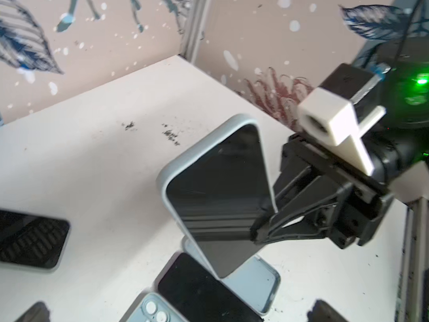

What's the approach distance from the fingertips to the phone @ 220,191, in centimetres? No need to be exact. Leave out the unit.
9

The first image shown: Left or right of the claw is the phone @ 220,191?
right

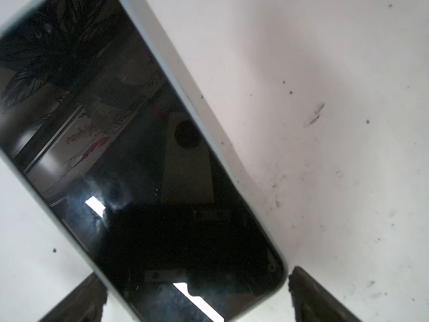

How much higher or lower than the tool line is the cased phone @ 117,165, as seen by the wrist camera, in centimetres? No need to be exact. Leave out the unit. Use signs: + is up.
5

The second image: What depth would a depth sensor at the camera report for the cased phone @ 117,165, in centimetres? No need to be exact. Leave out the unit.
9

